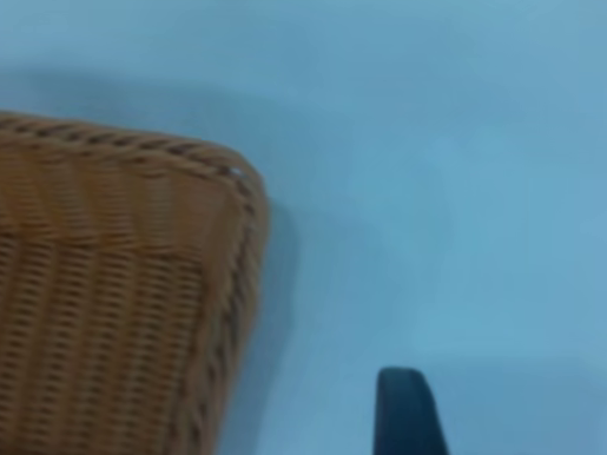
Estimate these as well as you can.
the point at (83, 434) distance from lens ... 36 cm
the point at (480, 203) z-depth ... 39 cm
viewer distance to the point at (555, 294) ... 37 cm
the point at (580, 116) to the point at (83, 434) dist ... 31 cm
estimated depth of the point at (21, 390) ... 37 cm
the point at (79, 416) depth estimate ... 37 cm
